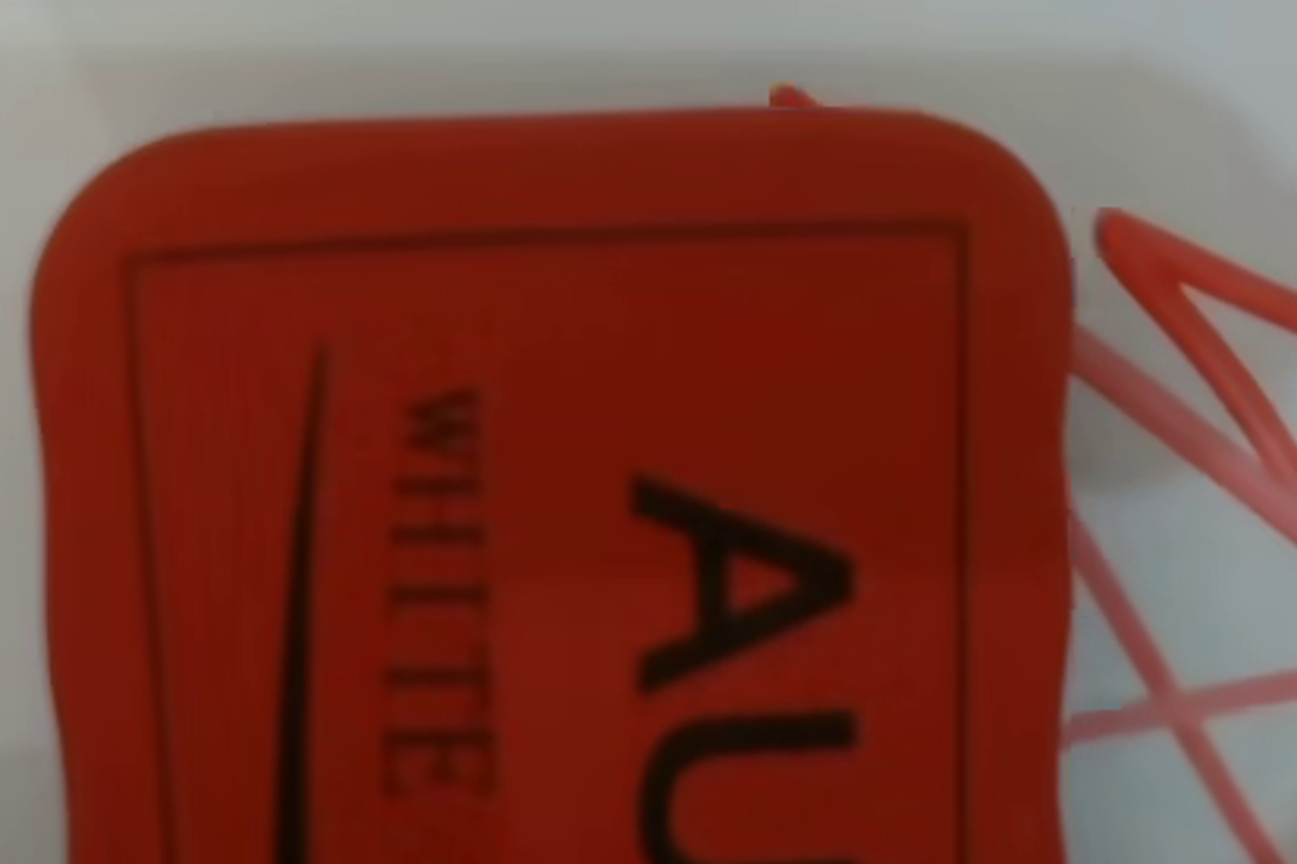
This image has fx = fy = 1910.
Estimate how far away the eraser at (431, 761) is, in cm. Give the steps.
Physical span ≈ 5.1 cm
Edge pixels: (64, 761), (1056, 761)
Span in the image = 1056 − 64 = 992 px
Depth = focal length × physical span ÷ span in the image = 1910 × 5.1 ÷ 992 = 9.8 cm
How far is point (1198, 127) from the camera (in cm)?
12.7
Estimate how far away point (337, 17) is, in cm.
12.0
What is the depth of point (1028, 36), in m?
0.12
